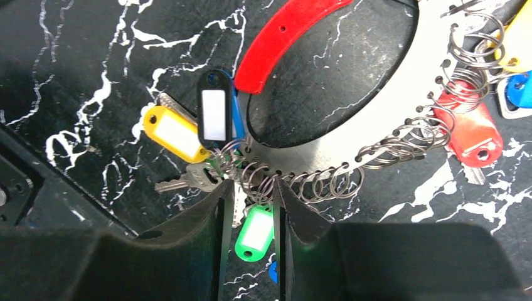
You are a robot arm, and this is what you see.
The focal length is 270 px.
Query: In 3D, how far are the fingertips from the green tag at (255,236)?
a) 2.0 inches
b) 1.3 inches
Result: a)
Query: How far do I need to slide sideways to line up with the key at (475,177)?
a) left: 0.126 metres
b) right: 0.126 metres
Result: b)
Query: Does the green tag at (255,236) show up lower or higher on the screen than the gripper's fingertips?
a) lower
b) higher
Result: a)
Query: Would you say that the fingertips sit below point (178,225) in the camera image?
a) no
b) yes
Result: a)
